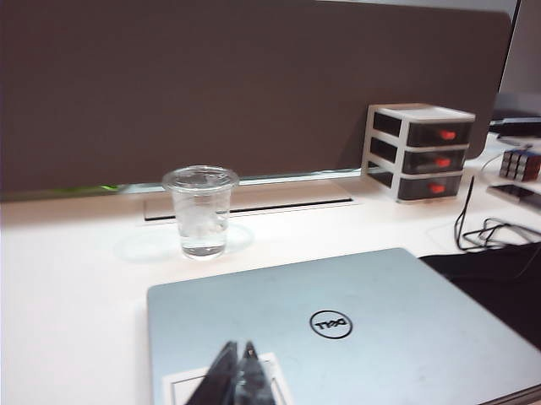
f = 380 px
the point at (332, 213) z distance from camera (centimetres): 66.2
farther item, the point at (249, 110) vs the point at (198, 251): point at (249, 110)
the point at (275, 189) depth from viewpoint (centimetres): 76.3
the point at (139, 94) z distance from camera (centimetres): 64.4
